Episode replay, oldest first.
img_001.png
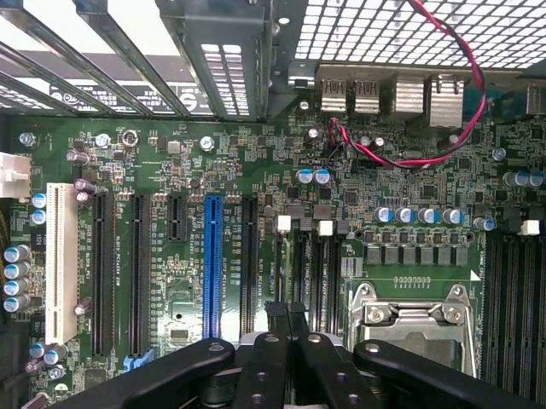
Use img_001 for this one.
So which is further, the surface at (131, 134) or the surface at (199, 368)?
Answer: The surface at (131, 134)
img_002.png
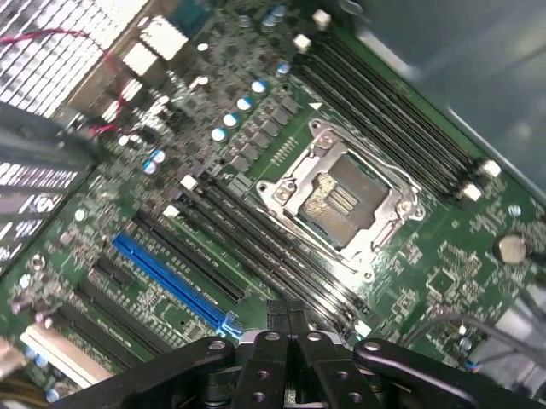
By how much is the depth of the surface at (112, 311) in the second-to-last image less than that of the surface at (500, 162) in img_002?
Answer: 0.042 metres
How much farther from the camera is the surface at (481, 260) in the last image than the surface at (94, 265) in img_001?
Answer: 0.053 metres
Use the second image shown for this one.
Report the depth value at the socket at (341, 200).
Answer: 0.230 metres
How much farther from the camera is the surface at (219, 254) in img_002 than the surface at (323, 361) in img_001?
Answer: 0.138 metres
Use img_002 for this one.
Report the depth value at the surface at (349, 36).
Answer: 0.229 metres
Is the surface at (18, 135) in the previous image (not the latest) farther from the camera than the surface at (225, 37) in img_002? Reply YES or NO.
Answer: NO
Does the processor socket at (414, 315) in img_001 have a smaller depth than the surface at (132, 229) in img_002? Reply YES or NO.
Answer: YES
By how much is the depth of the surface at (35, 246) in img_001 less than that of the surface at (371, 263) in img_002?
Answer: 0.048 metres
